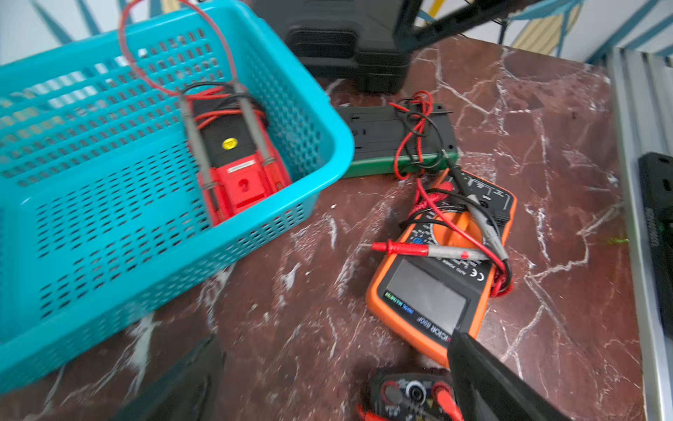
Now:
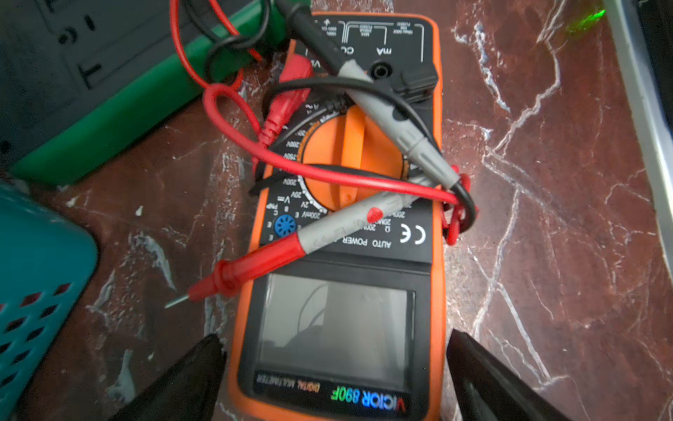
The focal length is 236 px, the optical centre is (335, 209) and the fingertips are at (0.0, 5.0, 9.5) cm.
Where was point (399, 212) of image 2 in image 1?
[474, 263]
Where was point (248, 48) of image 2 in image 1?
[422, 168]
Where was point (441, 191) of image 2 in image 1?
[498, 259]
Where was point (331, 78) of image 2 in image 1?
[463, 196]
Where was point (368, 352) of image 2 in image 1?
[439, 312]
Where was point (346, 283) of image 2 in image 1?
[437, 280]
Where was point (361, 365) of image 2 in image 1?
[434, 315]
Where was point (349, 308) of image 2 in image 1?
[436, 290]
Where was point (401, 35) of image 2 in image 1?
[497, 195]
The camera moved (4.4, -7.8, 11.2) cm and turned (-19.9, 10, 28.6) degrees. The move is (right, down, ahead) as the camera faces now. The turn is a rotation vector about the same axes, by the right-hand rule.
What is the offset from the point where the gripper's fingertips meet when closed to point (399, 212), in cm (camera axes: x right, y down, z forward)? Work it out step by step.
Same point in image 1: (474, 263)
Lens distortion: small
Without the rotation = (474, 263) rotated by (19.9, -10, -28.6) degrees = (416, 123)
Disparity in y = 123 - 212 = -89 px
Pixels from centre = 123 - 209 = -86 px
Depth = (focal length * move down - pixels from centre * move ahead) / disparity = (236 * (-7.8) - (-86) * 11.2) / (-89) = (-1840.8 - (-963.2)) / (-89) = -877.6 / (-89) = 9.9 cm
Right of the camera = (x - centre x) * depth / focal length = (399 - 335) * 9.9 / 236 = 2.7 cm
Down from the camera = (y - centre y) * depth / focal length = (212 - 209) * 9.9 / 236 = 0.1 cm
Offset = (right, down, depth) - fingertips = (2.7, 0.1, 9.9) - (0.0, 5.0, 9.5) = (2.7, -4.9, 0.4) cm
Between the fingers? no
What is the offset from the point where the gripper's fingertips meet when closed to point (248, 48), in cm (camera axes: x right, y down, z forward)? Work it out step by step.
Same point in image 1: (422, 168)
Lens distortion: small
Without the rotation = (422, 168) rotated by (19.9, -10, -28.6) degrees = (334, 48)
Disparity in x = 334 - 248 = 86 px
Pixels from centre = 334 - 335 = -1 px
Depth = (focal length * move right - pixels from centre * move ahead) / disparity = (236 * 4.4 - (-1) * 11.2) / 86 = (1038.4 - (-11.2)) / 86 = 1049.6 / 86 = 12.2 cm
Right of the camera ≈ -4.5 cm
Down from the camera ≈ -7.8 cm
Offset = (right, down, depth) - fingertips = (-4.5, -7.8, 12.2) - (0.0, 5.0, 9.5) = (-4.5, -12.8, 2.7) cm
Between the fingers? no
